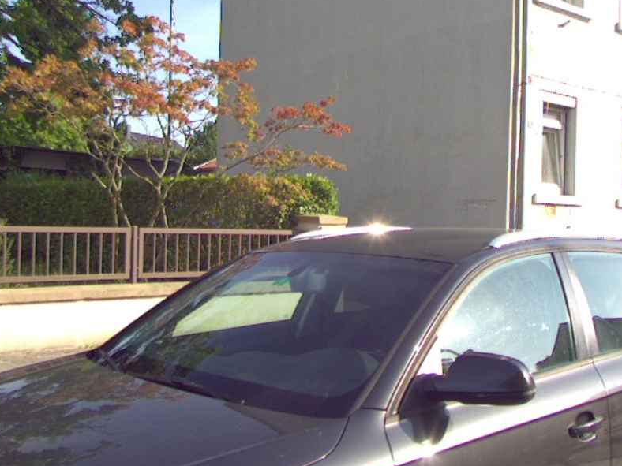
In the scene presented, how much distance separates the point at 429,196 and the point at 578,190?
250cm

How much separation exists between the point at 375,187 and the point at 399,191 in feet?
1.92

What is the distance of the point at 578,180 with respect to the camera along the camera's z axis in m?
13.1

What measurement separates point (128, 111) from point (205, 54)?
148 cm

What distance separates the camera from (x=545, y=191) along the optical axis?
12375 mm

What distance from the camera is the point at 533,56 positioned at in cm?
1214

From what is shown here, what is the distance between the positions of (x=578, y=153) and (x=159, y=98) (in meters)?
7.34

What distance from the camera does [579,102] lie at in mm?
13077

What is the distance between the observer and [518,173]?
1193cm

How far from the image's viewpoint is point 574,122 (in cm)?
1310

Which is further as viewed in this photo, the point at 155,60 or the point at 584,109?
the point at 584,109

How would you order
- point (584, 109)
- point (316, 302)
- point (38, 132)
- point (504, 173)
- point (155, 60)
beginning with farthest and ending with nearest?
point (38, 132), point (584, 109), point (504, 173), point (155, 60), point (316, 302)

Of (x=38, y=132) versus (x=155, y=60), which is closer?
(x=155, y=60)

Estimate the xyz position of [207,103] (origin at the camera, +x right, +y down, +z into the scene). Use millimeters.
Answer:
(-1170, -1399, 8731)

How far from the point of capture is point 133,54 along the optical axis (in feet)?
29.4

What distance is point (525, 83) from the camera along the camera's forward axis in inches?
465

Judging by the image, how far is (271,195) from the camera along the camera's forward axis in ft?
31.9

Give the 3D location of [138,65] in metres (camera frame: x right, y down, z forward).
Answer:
(-1.88, -1.75, 8.45)

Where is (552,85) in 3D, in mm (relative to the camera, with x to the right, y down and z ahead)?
(3822, -2255, 12495)

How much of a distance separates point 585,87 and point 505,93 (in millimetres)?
2096

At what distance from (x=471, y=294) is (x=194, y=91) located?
6.96m

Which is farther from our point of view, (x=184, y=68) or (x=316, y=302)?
(x=184, y=68)

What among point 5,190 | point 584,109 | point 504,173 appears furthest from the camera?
point 5,190
